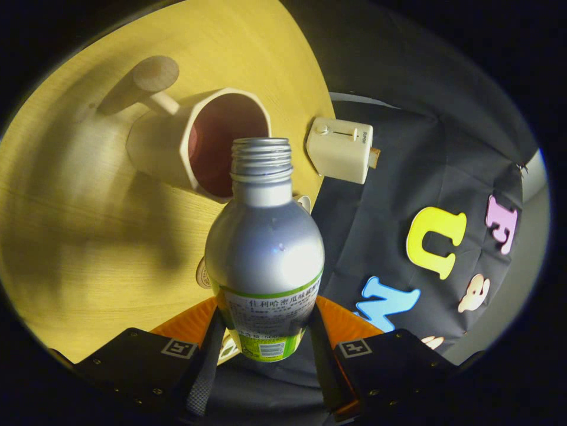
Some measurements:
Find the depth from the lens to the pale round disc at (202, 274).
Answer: 25.1 centimeters
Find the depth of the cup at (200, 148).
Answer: 16.3 centimeters
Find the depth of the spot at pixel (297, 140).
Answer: 43.8 centimeters
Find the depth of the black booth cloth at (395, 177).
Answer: 71.0 centimeters
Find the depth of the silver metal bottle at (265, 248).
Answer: 7.5 centimeters
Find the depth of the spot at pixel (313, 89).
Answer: 43.8 centimeters
